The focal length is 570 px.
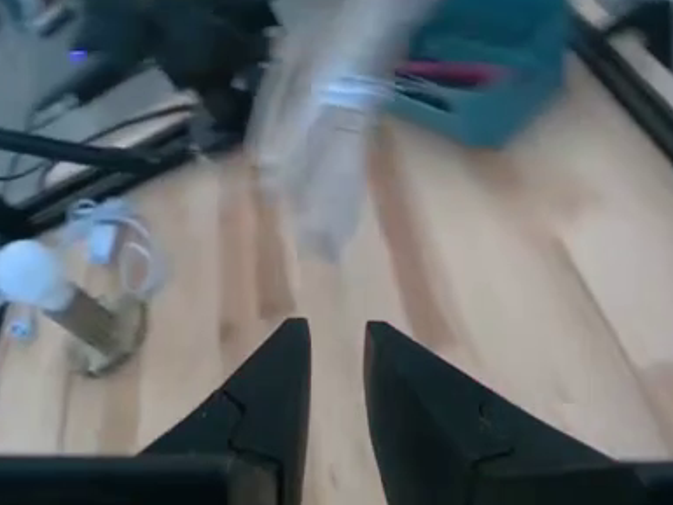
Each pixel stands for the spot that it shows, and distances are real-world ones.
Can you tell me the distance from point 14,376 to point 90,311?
162mm

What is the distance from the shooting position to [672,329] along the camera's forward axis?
1.259 feet

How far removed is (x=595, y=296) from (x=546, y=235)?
0.06 meters

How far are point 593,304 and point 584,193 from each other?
0.333 ft

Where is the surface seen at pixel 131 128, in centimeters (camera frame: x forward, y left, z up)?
(82.8, 31.0, 18.7)

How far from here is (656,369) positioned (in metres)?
0.37

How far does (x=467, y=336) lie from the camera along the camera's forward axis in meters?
0.43

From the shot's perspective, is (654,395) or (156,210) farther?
(156,210)

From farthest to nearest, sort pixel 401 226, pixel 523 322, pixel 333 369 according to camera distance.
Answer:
pixel 401 226, pixel 333 369, pixel 523 322

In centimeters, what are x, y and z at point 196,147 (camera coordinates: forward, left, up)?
(70.4, 17.8, 13.3)

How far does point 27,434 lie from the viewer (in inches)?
21.89

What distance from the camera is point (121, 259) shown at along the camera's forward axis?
65.4 cm

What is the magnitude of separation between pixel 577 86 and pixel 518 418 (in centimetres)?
53.3

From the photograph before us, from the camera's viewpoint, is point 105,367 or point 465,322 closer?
point 465,322

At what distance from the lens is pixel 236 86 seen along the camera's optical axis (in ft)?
2.25

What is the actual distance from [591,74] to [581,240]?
7.31 inches

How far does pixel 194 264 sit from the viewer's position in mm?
606

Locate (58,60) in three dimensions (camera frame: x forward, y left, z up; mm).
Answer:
(958, 495, 342)

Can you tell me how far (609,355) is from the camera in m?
0.39

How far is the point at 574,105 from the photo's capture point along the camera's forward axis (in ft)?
1.72

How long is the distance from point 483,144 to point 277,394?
0.49m

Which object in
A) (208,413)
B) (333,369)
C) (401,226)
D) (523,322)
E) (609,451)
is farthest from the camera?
(401,226)

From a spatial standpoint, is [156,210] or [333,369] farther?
[156,210]
